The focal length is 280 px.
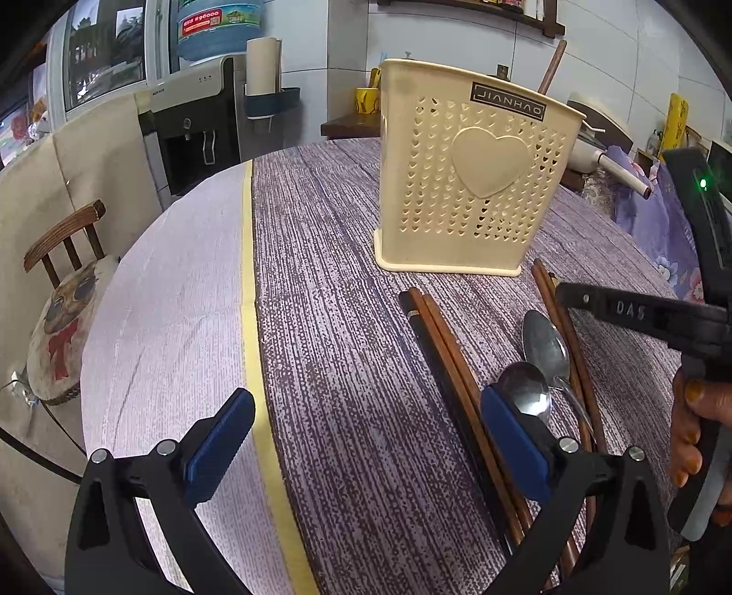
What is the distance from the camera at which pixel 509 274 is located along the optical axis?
0.729ft

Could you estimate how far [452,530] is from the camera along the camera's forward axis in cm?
9.7

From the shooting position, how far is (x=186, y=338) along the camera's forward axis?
0.538 feet

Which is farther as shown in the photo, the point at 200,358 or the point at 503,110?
the point at 200,358

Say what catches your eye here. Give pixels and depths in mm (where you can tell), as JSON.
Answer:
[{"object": "cream perforated utensil holder", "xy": [471, 182], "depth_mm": 163}, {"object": "wooden chair", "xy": [63, 284]}, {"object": "round table", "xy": [174, 298], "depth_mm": 189}, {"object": "water dispenser", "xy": [197, 128]}]

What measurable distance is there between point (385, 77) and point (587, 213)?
18.00 inches

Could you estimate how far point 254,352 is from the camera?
162mm

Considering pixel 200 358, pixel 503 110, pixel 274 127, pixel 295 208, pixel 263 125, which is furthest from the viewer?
pixel 274 127

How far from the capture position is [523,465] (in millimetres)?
67

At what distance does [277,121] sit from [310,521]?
956 millimetres

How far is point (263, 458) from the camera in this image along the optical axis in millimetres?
119

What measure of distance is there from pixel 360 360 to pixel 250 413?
0.246 ft

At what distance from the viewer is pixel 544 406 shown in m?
0.12

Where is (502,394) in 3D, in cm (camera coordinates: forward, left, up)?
(9.6, -5.2, -3.4)

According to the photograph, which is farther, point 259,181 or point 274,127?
point 274,127

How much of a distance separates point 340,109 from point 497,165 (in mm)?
866

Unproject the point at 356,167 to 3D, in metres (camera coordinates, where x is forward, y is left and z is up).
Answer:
(0.383, 0.016, 0.210)

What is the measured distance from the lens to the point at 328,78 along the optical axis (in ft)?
2.10
